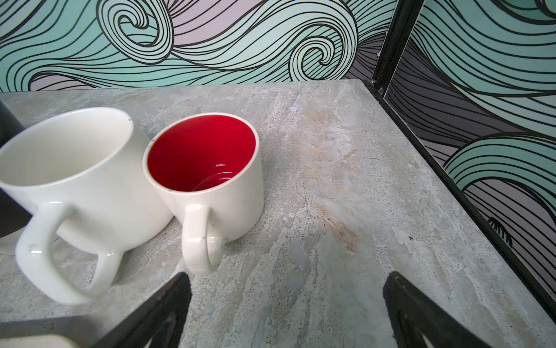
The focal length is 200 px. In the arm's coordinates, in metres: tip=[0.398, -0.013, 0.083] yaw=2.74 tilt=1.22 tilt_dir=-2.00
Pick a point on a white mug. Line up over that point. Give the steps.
White mug: pixel (76, 175)
Going straight down, the gripper lands at: (277, 316)
Gap right in the image ≈ -0.132 m
Gap up in the image ≈ 0.053 m
Image right, in the arm's axes = (cos(yaw), sin(yaw)) = (cos(2.74), sin(2.74)) = (-0.920, 0.391)
Image up, in the arm's axes = (-sin(yaw), cos(yaw)) = (-0.391, -0.920)
Move = gap right × image right + gap up × image up = -0.132 × (-0.920, 0.391) + 0.053 × (-0.391, -0.920) = (0.101, -0.100) m
Goal = tip + move = (0.398, -0.013) + (0.101, -0.100) = (0.499, -0.113) m
Distance to move = √(0.101² + (-0.100)²) = 0.142 m
Lined up before moving (within 0.02 m)? 0.142 ≥ 0.02, so no
